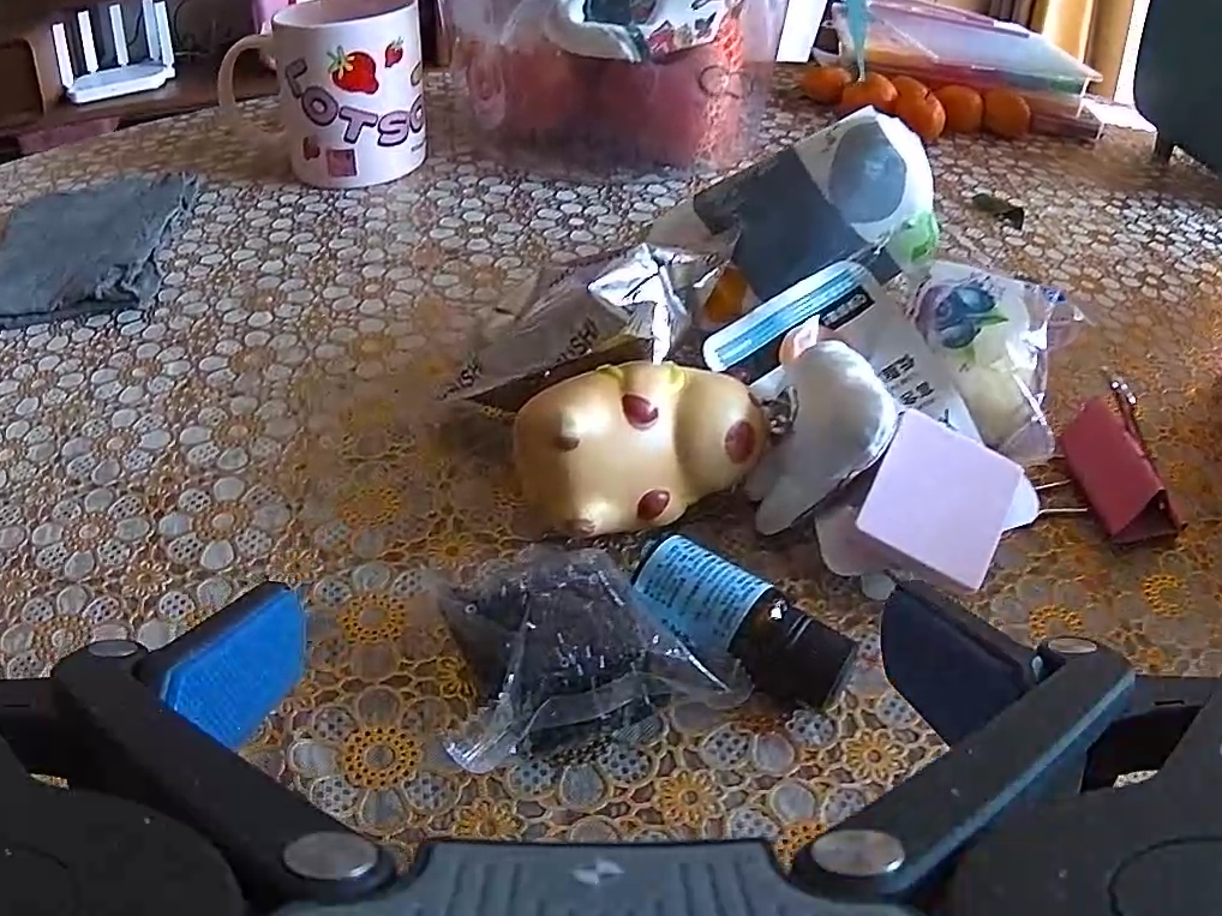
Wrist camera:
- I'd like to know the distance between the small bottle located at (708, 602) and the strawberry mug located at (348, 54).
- Looks like 33.8 cm.
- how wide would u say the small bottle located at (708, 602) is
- Best guess: 2.1 cm.
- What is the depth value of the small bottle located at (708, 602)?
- The camera is 22.1 cm from the small bottle located at (708, 602).
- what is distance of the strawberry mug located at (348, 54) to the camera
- About 42.7 cm from the camera.
